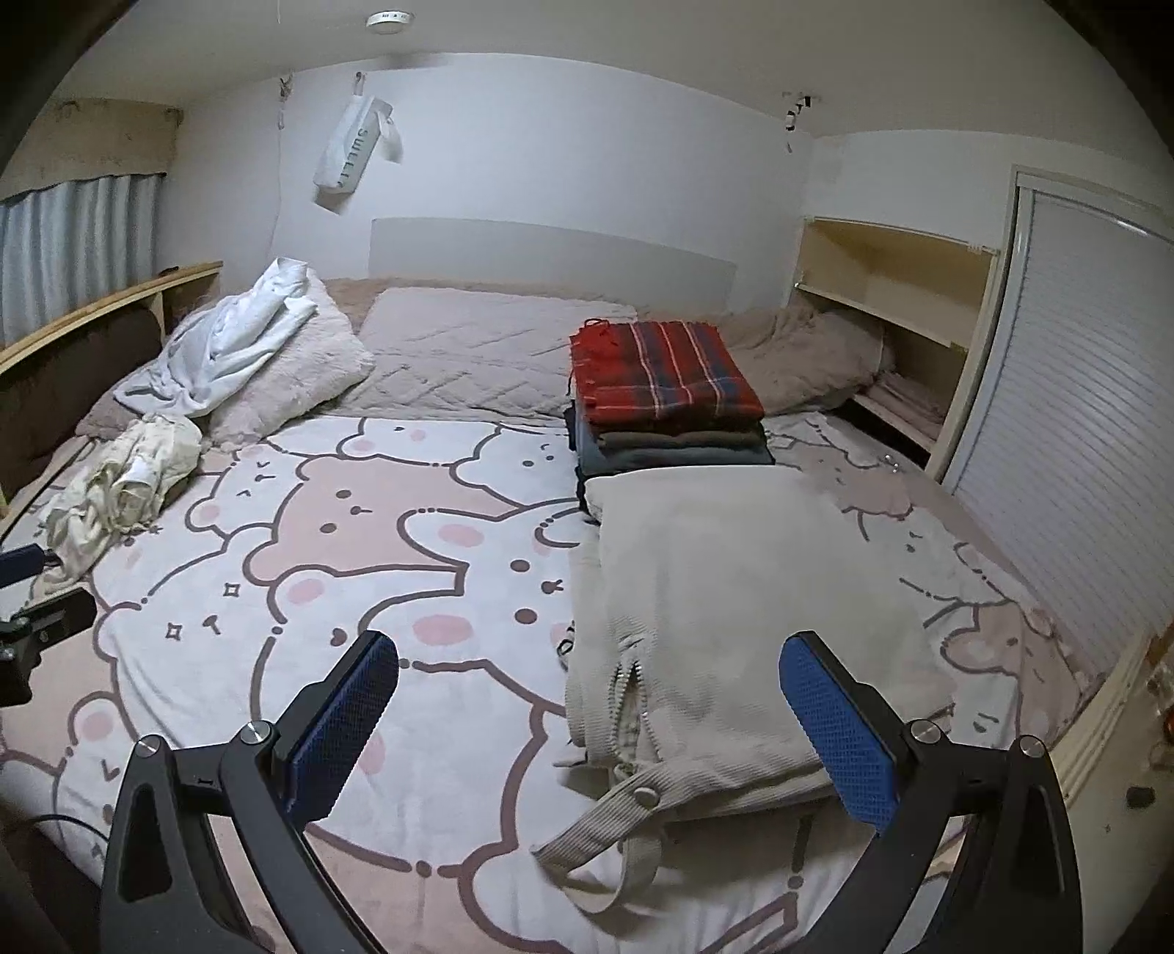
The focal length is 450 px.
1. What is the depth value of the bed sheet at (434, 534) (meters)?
0.565 meters
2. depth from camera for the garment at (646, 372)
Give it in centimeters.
63.0 centimeters
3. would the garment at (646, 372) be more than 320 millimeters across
nope
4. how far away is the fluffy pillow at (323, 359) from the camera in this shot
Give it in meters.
0.755 meters
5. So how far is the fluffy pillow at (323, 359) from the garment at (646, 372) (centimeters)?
63.1 centimeters
